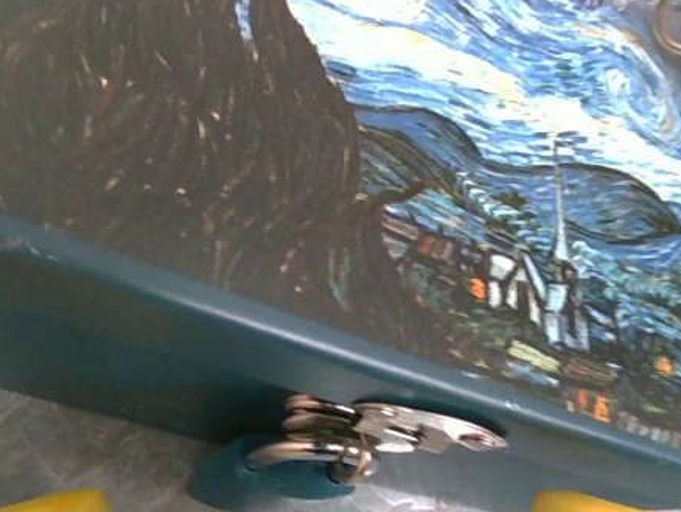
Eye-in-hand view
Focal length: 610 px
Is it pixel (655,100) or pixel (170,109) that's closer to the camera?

Pixel (170,109).

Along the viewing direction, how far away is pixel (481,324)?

7.6 centimetres.

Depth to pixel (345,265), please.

6.9 centimetres.

